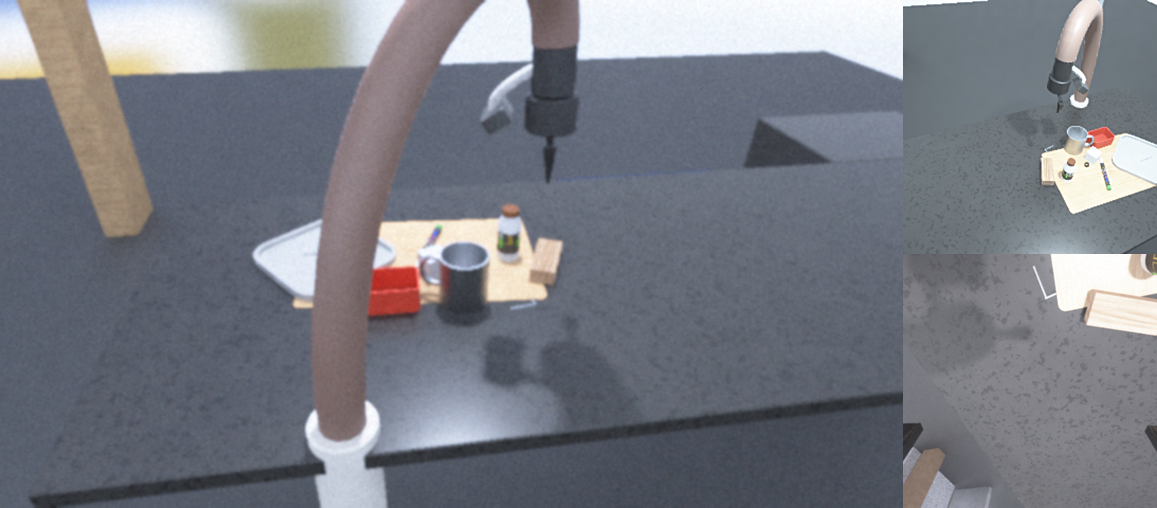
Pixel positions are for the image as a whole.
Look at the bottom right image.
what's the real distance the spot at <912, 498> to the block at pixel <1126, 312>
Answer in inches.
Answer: approx 78.6 in
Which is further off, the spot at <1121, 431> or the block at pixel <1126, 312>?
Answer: The spot at <1121, 431> is the more distant one.
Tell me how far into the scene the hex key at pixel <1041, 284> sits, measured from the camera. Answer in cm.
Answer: 28.1 cm, roughly.
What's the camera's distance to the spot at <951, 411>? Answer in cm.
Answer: 167.3 cm, roughly.
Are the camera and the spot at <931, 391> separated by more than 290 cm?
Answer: no
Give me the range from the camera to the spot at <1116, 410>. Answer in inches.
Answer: That's 16.2 in.
